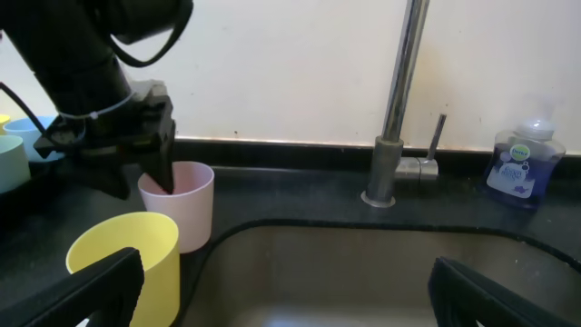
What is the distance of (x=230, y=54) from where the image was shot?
442 mm

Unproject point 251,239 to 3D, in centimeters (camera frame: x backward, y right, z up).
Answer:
(-35.9, -4.6, -8.8)

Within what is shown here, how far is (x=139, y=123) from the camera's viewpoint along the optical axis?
10.02 inches

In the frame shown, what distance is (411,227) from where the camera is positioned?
0.39 m

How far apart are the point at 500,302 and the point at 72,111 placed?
0.27 meters

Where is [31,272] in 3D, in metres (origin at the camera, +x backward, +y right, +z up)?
(-0.302, -0.264, -0.109)

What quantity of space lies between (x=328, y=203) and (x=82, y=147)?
299 millimetres

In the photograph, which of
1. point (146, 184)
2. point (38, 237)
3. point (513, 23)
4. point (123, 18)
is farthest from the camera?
point (513, 23)

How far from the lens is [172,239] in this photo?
0.804 ft

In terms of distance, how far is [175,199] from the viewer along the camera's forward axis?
28.4 centimetres

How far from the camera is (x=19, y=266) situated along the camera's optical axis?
1.013ft

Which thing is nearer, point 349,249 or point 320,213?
point 349,249

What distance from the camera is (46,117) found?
467 mm

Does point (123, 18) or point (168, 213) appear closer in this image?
point (123, 18)

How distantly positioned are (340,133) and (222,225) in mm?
241

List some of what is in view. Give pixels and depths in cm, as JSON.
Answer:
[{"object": "faucet", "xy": [398, 100], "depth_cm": 36.3}, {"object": "pink cup", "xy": [184, 216], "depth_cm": 29.8}, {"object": "yellow cup", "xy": [162, 283], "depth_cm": 21.6}, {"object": "soap bottle", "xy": [521, 163], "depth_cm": 43.1}]

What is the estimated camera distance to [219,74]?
455mm

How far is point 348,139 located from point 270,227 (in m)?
0.21
